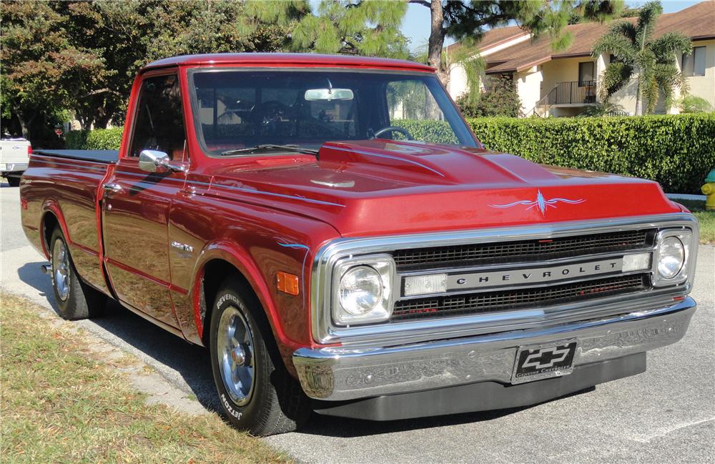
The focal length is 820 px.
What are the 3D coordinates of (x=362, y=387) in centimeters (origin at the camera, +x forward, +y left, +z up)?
(343, -2, -65)

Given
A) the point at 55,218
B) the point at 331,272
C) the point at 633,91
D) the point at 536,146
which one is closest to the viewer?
the point at 331,272

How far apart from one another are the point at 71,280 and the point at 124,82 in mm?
29498

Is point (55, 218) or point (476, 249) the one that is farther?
point (55, 218)

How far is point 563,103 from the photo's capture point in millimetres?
42656

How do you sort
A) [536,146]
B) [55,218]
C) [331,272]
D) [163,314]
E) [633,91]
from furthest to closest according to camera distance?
1. [633,91]
2. [536,146]
3. [55,218]
4. [163,314]
5. [331,272]

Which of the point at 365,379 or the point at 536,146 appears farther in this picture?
the point at 536,146

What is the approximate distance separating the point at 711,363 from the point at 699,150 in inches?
475

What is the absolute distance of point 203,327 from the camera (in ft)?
14.8

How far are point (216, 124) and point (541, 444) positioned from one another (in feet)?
8.44

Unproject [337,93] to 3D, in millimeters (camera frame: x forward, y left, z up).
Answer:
(5316, 127, 898)

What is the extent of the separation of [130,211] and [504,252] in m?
2.62

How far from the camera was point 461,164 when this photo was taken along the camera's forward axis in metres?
4.14

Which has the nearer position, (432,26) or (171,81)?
(171,81)

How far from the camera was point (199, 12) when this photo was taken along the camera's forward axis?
31.5 meters

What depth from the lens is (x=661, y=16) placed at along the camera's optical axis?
136 ft

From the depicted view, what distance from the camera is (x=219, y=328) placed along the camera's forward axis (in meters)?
4.30

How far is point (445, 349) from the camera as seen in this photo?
11.4 feet

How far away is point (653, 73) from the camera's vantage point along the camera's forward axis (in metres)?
34.8

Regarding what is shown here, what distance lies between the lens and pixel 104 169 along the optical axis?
232 inches

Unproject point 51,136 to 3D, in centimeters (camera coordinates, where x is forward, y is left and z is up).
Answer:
(5119, 1904, 592)

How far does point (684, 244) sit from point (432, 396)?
1.60 metres

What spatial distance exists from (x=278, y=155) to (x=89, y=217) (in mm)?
1889
